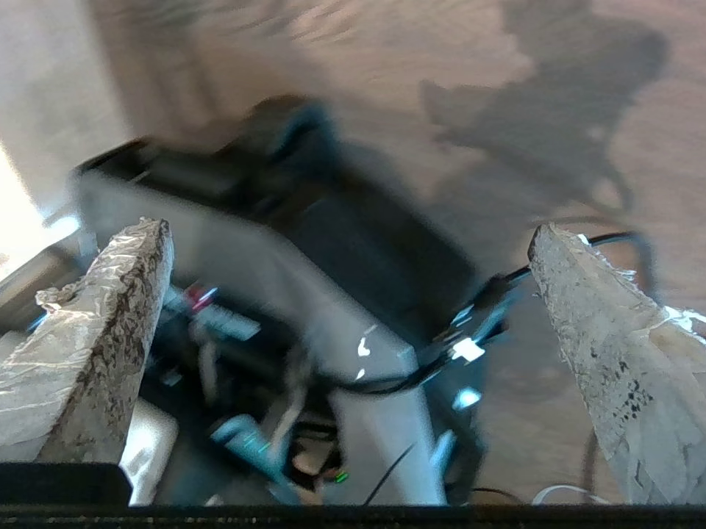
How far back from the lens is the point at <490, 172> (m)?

0.529 m, roughly.

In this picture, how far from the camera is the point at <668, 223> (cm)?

The point at <668, 223> sits about 47.7 cm away.

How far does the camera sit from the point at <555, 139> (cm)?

Around 47.8 cm.

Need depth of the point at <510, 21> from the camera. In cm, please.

That's 43.2 cm.

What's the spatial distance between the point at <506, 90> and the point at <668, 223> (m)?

I get 0.200 m.

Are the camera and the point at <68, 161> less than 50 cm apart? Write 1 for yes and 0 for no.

0

